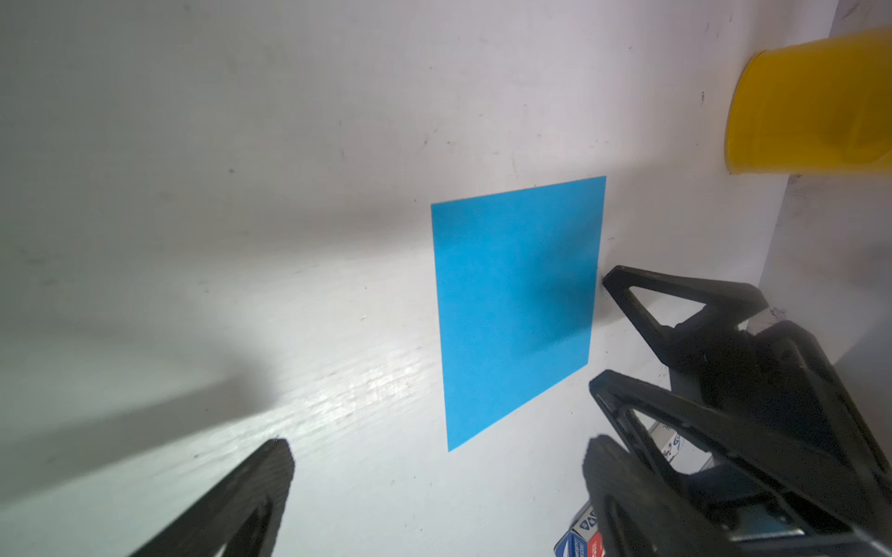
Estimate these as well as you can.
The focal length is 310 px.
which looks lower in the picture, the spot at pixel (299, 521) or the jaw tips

The spot at pixel (299, 521).

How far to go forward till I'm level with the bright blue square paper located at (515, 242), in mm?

About 79 millimeters.

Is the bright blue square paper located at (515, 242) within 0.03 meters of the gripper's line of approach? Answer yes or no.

No.

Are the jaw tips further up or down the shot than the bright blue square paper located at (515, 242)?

Down.

